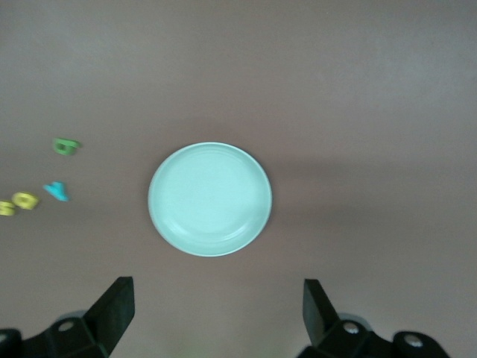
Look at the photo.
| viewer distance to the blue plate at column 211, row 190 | 487 millimeters |
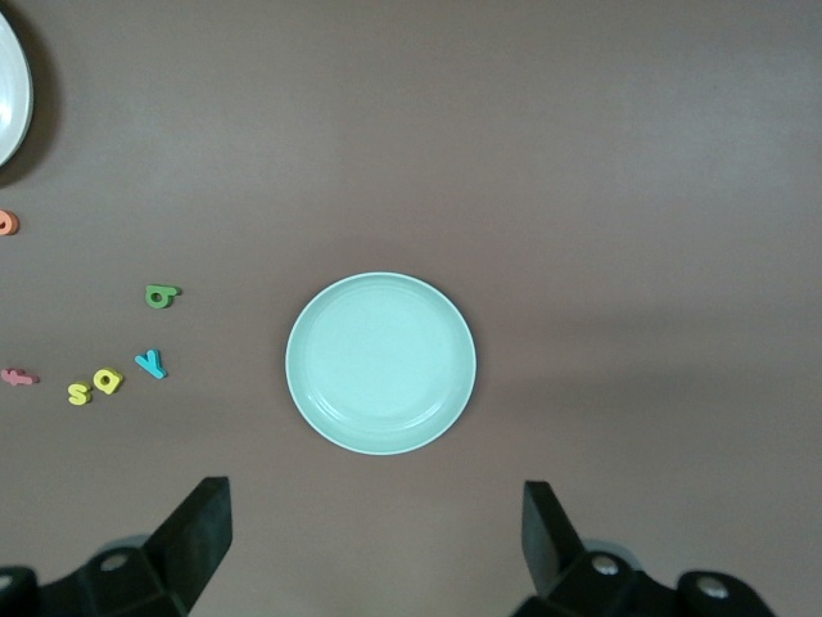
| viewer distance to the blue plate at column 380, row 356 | 537 millimeters |
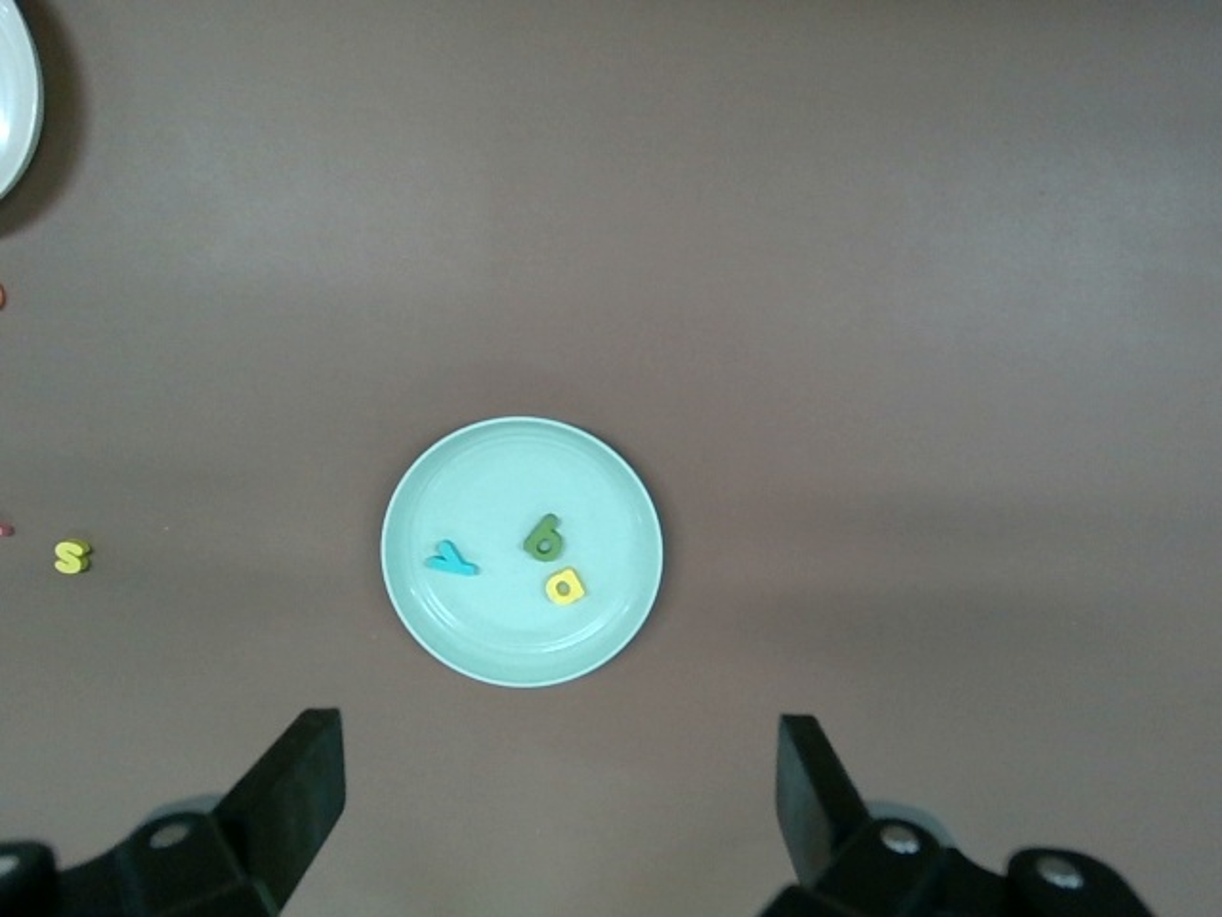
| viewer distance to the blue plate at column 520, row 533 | 540 millimeters |
